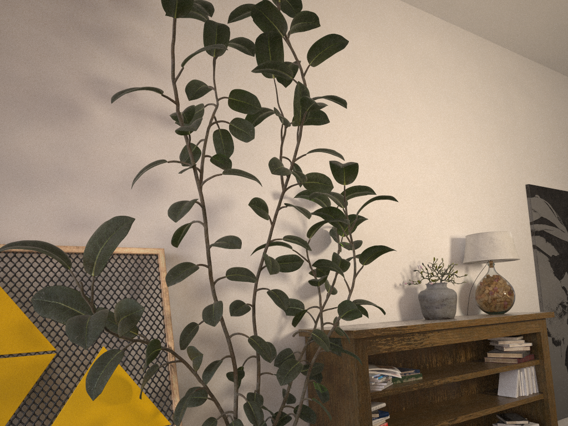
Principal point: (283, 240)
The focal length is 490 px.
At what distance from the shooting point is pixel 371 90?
3.39 m

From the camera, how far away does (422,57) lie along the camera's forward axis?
3774mm

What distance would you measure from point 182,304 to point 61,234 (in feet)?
2.08

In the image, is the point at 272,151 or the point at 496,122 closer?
the point at 272,151

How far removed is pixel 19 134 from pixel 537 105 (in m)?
4.50

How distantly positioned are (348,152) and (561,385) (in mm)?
2873

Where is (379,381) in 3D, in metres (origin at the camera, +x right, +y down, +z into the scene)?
(0.49, 0.74, 2.55)

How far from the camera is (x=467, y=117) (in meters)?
4.01

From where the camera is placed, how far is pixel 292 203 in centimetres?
286

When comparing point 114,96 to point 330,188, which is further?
point 330,188

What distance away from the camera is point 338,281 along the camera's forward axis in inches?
118

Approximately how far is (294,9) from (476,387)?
2.81 metres

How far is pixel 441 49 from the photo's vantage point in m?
3.94

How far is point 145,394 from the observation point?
203 cm

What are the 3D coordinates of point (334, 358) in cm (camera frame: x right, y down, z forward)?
(26, 61, 256)

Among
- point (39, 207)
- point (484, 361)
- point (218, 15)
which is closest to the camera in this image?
point (39, 207)

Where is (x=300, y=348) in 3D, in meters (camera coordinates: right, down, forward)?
(0.10, 0.61, 2.76)

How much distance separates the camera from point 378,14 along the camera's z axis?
11.6 feet

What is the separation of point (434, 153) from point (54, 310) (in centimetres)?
294

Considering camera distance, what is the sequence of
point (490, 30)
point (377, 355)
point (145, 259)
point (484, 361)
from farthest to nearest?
point (490, 30) → point (484, 361) → point (377, 355) → point (145, 259)

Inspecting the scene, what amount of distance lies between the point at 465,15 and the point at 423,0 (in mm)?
458

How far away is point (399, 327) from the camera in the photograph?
257cm

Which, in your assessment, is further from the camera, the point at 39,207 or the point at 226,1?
the point at 226,1
